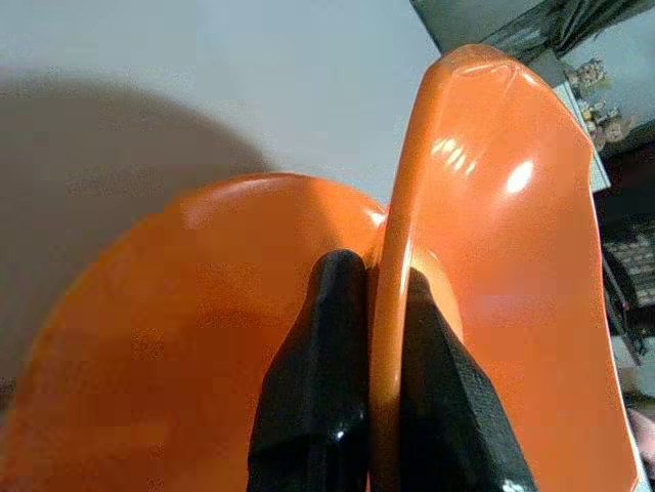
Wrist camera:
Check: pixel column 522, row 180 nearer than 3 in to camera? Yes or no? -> no
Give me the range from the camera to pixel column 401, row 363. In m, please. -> 0.065
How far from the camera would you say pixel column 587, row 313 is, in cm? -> 18.9
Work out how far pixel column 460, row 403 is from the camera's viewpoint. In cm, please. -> 5.7
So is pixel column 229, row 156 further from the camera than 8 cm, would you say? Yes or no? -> yes
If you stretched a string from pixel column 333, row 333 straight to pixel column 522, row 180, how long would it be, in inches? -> 5.3
